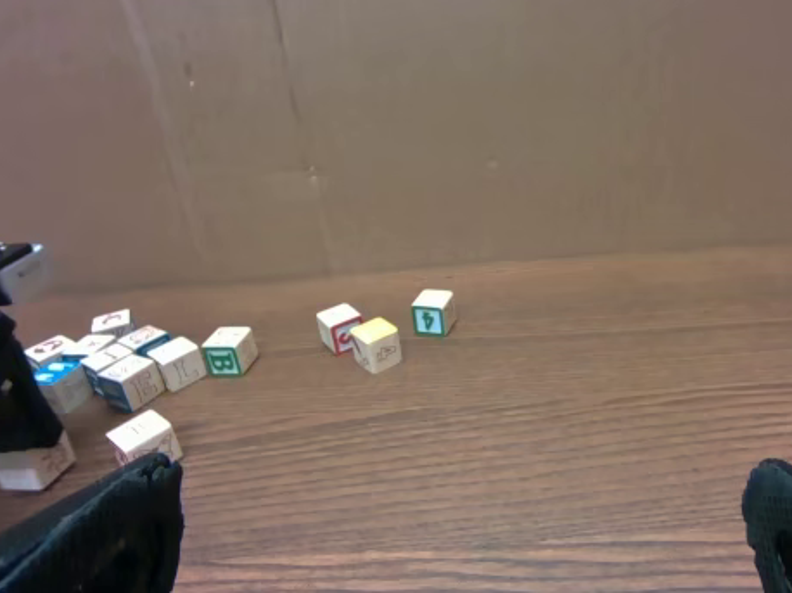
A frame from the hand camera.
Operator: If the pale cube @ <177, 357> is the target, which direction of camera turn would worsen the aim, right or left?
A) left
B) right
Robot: B) right
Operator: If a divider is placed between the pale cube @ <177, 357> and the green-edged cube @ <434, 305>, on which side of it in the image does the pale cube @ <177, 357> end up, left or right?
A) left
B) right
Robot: A) left
